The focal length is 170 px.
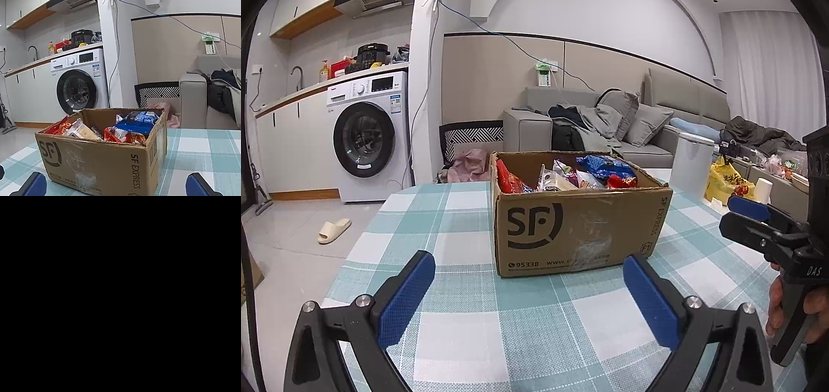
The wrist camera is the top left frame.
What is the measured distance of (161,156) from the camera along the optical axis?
270mm

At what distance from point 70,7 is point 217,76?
2.197 metres

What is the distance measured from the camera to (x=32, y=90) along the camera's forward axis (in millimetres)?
2250

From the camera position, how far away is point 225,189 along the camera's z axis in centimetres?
20.4

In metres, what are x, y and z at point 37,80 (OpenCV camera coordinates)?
(-1.140, -0.285, 2.159)

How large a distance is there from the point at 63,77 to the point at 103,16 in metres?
0.792

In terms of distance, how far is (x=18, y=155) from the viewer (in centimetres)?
42.7

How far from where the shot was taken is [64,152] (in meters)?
0.236

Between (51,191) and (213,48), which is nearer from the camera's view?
(51,191)

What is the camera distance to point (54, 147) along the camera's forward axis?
0.804ft

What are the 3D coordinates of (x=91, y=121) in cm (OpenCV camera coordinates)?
(-7.0, 5.5, 40.1)

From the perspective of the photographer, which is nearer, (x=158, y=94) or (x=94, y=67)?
(x=94, y=67)

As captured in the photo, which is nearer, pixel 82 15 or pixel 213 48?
pixel 213 48

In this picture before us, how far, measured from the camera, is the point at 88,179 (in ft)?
0.745

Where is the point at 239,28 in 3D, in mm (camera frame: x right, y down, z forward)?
(1391, -901, 1519)

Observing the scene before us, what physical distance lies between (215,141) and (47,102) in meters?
2.171

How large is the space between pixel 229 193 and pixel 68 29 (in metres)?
2.751

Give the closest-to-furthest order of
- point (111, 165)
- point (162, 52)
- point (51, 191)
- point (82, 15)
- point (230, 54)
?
point (111, 165) < point (51, 191) < point (230, 54) < point (162, 52) < point (82, 15)

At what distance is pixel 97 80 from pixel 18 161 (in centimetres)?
134.6

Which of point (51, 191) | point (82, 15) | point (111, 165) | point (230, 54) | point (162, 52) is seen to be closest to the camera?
point (111, 165)

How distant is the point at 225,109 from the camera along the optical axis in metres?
1.002

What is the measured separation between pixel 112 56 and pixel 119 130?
145.6cm

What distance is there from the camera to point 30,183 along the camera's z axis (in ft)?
0.256
